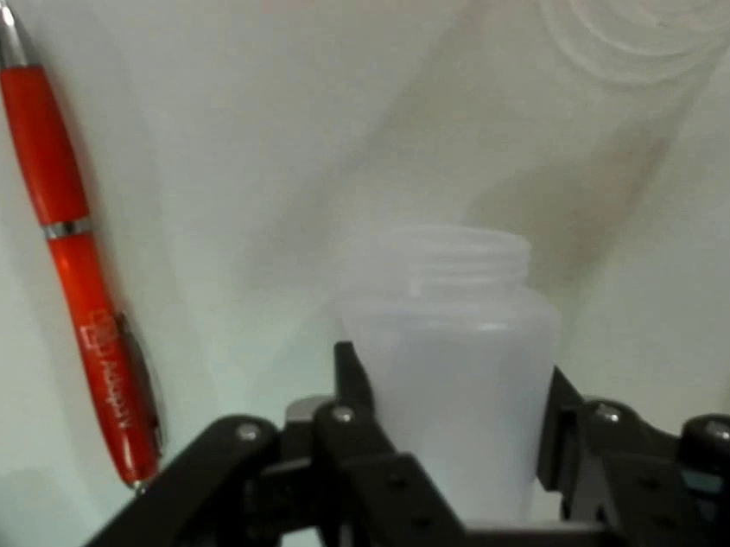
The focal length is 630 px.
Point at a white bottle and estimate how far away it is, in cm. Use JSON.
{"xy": [457, 389], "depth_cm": 15.1}
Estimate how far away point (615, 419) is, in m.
0.125
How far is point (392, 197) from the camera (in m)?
0.176
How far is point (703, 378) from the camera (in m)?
0.202
